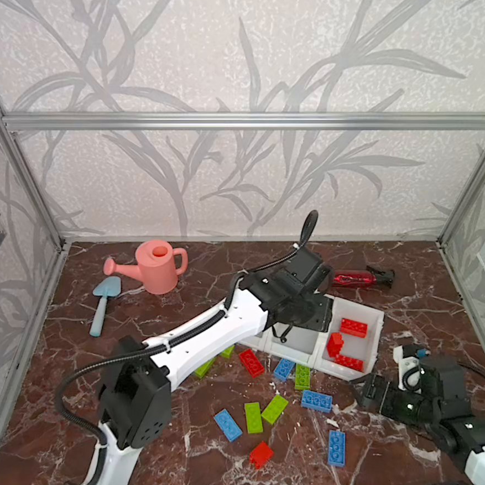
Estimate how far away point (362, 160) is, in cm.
107.0
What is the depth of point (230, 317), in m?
0.565
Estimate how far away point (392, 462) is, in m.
0.831
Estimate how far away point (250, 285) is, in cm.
61.5
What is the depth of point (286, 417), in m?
0.893
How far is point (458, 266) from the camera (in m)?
1.221
